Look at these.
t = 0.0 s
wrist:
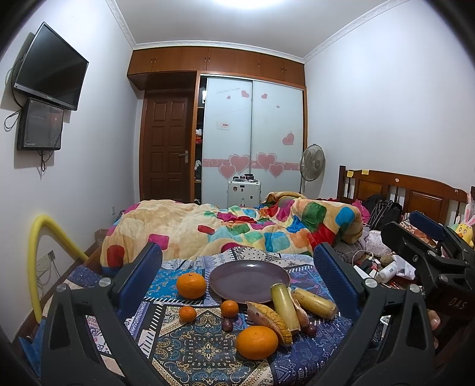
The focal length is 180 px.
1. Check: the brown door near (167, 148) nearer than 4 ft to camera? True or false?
False.
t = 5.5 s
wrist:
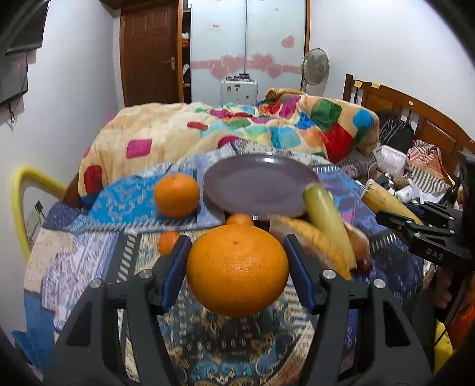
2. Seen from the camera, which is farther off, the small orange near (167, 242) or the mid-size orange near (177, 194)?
It would be the mid-size orange.
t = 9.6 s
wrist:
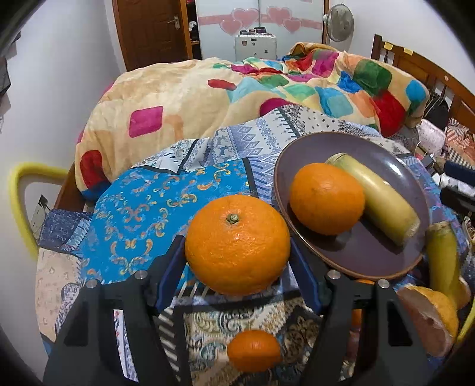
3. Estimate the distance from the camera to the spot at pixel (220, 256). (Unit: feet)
Looks like 0.3 ft.
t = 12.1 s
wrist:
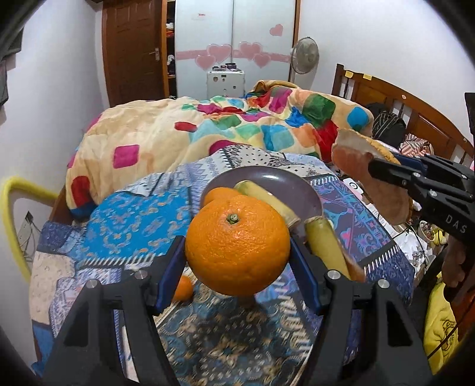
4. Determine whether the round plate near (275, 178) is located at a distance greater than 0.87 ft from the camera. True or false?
True.
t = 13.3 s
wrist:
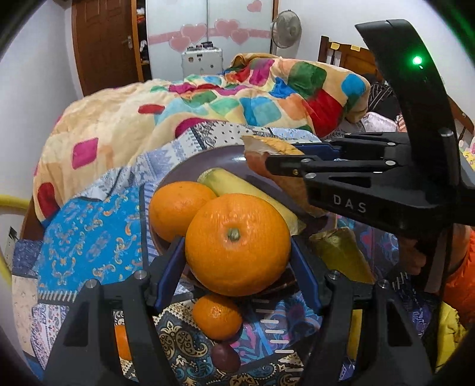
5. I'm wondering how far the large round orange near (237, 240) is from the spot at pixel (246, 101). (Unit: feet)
It comes to 1.6 ft.
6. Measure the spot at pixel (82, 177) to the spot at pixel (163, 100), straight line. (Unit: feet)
About 1.2 ft apart.
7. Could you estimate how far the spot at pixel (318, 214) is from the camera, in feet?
It's 0.5 ft away.
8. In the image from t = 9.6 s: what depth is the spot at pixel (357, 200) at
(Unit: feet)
Close to 0.4 ft.
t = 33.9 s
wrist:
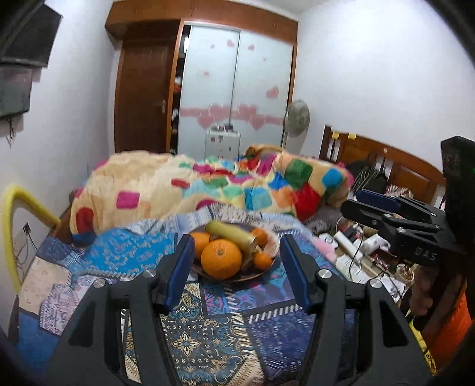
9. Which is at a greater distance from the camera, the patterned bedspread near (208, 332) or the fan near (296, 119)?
The fan is the farther one.
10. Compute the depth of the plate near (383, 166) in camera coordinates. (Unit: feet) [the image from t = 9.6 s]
That's 0.6 ft.
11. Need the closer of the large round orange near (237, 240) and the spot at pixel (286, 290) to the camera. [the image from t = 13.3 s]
The large round orange near (237, 240) is nearer.
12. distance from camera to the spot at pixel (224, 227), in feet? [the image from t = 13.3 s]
Somewhere near 0.3 ft.
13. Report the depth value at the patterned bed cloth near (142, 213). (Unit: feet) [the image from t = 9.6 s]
0.6 ft from the camera.
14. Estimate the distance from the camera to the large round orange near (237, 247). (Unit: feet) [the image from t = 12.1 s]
0.3 ft or so.
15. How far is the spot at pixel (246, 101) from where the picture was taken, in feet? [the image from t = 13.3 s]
The camera is 1.6 ft from the spot at pixel (246, 101).
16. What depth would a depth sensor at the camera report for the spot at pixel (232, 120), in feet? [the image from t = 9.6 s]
That's 1.1 ft.
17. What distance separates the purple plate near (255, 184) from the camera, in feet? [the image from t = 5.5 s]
About 1.0 ft.
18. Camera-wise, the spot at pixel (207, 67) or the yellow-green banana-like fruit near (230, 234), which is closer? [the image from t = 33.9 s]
I'd say the yellow-green banana-like fruit near (230, 234).
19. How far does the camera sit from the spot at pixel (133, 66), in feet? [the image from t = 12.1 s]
About 5.6 ft from the camera.
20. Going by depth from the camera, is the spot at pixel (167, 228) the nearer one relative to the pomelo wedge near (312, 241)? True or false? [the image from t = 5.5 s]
False.
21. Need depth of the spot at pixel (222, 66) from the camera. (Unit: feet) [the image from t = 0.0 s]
6.6 ft, roughly.
